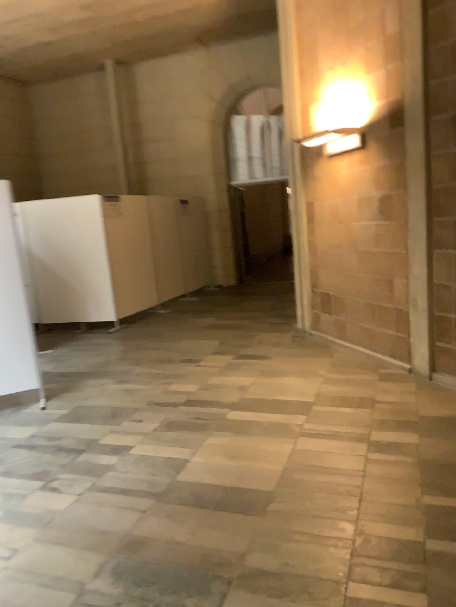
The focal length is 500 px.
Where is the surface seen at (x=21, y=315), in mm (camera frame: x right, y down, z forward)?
(-1771, 117, 4309)

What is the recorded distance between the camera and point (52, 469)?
316cm

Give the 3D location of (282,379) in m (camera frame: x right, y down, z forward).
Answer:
(0.48, 0.69, 4.50)

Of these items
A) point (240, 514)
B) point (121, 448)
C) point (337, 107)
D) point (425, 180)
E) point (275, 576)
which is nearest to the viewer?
point (275, 576)

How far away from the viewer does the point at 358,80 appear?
14.6ft

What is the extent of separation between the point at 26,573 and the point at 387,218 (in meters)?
3.69

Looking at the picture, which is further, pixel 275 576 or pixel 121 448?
pixel 121 448

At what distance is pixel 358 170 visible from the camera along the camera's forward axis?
4.64 m

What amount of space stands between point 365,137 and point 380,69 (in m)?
0.56

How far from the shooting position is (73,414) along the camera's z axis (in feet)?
13.2

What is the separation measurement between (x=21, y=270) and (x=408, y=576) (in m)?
3.71

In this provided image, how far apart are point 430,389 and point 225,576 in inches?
102

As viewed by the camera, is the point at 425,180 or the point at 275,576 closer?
the point at 275,576

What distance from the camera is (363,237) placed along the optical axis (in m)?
4.73

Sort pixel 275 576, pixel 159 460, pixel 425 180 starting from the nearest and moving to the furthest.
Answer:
pixel 275 576 < pixel 159 460 < pixel 425 180

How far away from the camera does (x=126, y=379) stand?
4.77 metres

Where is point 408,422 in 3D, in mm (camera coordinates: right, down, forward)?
(1233, 828, 3467)

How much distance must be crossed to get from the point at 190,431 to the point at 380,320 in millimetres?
2156

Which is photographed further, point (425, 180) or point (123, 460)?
point (425, 180)

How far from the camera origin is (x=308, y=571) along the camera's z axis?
2.12 m

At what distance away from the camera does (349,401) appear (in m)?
3.91

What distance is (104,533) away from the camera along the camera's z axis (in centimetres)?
247

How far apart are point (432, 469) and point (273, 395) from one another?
1517mm
